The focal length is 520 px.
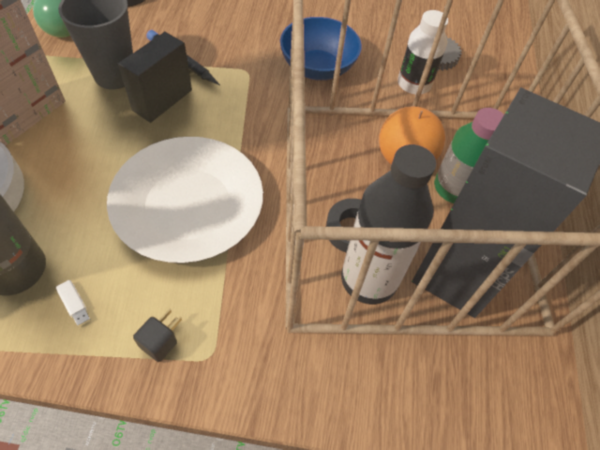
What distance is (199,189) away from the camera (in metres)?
0.56

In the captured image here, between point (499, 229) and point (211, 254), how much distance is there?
263 mm

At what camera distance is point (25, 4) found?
83.73 inches

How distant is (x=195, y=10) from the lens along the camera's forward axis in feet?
2.40

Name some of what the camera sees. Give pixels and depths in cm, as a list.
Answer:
- cup (99,38): 56.9 cm
- bottle (396,210): 38.6 cm
- plug (73,303): 48.2 cm
- box (157,76): 57.9 cm

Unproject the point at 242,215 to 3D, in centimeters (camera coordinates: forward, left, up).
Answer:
(53.9, 6.0, 1.0)

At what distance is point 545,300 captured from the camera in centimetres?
51.1

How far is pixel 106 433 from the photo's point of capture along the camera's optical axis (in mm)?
1278

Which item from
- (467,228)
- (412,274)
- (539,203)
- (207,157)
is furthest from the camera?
(207,157)

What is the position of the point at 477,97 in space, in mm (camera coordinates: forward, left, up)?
(673, -231, 166)

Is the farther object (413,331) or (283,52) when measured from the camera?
(283,52)

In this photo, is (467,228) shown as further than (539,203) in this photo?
Yes

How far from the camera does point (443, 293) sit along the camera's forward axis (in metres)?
0.51

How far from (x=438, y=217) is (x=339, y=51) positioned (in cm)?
21.0

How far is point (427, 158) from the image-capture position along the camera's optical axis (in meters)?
0.37

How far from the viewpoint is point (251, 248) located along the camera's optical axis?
0.53m

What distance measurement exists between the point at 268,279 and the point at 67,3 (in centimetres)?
38.5

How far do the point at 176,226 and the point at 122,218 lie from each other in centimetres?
5.4
